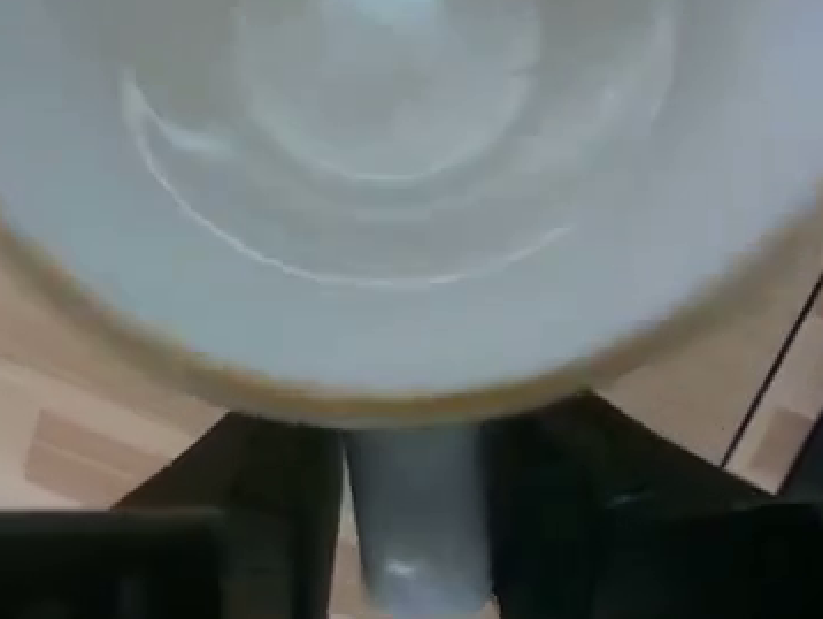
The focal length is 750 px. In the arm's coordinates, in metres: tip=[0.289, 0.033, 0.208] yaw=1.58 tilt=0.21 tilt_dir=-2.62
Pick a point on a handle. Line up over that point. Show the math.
Handle: at (424, 555)
Where the gripper would land: (400, 176)
Gap right in the image ≈ 0.004 m
Gap up in the image ≈ -0.011 m
Image right, in the arm's axes = (cos(yaw), sin(yaw)) = (cos(1.58), sin(1.58)) = (-0.009, 1.000)
Image up, in the arm's axes = (-sin(yaw), cos(yaw)) = (-1.000, -0.009)
Move = gap right × image right + gap up × image up = 0.004 × (-0.009, 1.000) + (-0.011) × (-1.000, -0.009) = (0.011, 0.004) m
Target = tip + move = (0.289, 0.033) + (0.011, 0.004) = (0.300, 0.037) m
Distance to move = √(0.011² + 0.004²) = 0.012 m
Lined up before the move (within 0.02 m)? 0.012 < 0.02, so yes
